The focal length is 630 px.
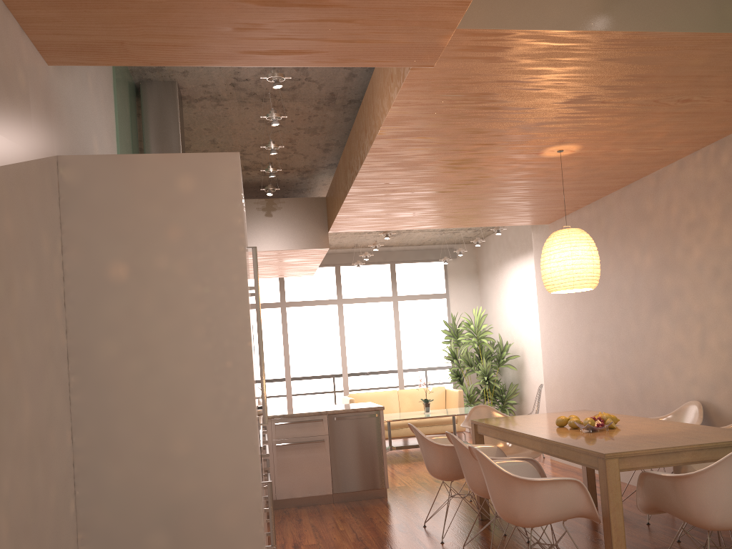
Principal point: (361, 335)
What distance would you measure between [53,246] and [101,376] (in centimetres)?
53

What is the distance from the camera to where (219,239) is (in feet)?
8.58

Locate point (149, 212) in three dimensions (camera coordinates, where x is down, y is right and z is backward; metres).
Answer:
(-0.50, -0.87, -2.57)

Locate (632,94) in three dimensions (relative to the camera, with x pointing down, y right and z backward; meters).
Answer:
(-1.40, 1.56, -3.64)

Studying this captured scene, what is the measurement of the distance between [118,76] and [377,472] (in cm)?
410

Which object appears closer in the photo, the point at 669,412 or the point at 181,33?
the point at 181,33

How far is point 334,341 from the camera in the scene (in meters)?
11.3

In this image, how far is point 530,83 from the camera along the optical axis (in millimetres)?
3396

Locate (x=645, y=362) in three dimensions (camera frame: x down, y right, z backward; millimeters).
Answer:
(236, 2557, -5673)

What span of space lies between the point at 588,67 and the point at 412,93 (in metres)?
0.91

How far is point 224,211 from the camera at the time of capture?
103 inches

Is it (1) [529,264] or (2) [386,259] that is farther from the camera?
(2) [386,259]

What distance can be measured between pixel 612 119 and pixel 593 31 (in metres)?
1.28

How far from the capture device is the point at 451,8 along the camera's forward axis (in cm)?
229

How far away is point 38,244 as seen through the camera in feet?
7.35

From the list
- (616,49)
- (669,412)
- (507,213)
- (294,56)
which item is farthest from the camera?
(507,213)

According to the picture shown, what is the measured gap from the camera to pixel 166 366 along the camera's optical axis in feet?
8.38

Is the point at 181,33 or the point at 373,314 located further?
the point at 373,314

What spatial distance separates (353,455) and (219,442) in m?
3.69

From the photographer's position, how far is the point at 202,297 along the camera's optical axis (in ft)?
8.51

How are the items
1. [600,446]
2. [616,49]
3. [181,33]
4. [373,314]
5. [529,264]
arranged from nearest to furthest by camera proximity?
1. [181,33]
2. [616,49]
3. [600,446]
4. [529,264]
5. [373,314]

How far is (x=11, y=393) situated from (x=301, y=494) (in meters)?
4.39

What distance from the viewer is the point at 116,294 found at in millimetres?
2539
